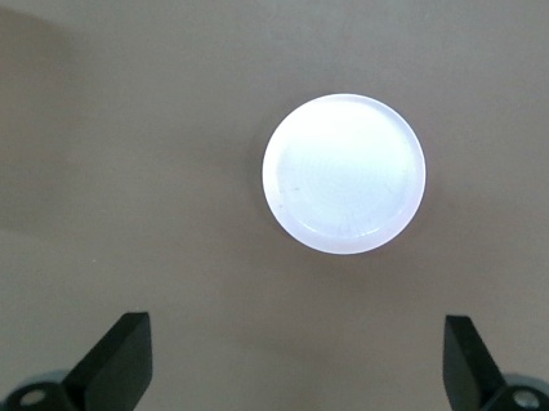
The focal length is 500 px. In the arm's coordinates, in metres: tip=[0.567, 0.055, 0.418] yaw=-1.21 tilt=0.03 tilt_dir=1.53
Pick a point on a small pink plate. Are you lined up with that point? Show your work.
Small pink plate: at (343, 173)
Going straight down, the gripper lands at: (331, 160)
Gap right in the picture ~ 0.013 m
Gap up in the picture ~ -0.016 m
Picture right, in the arm's axes = (cos(yaw), sin(yaw)) = (cos(-1.21), sin(-1.21)) = (0.353, -0.936)
Picture up, in the arm's axes = (-sin(yaw), cos(yaw)) = (0.936, 0.353)
Move = gap right * picture right + gap up * picture up = 0.013 * (0.353, -0.936) + (-0.016) * (0.936, 0.353) = (-0.010, -0.018) m
New position = tip + move = (0.567, 0.055) + (-0.010, -0.018) = (0.557, 0.037) m
Distance to move = sqrt((-0.010)**2 + (-0.018)**2) = 0.021 m
Lined up (within 0.02 m)? 0.021 >= 0.02, so no
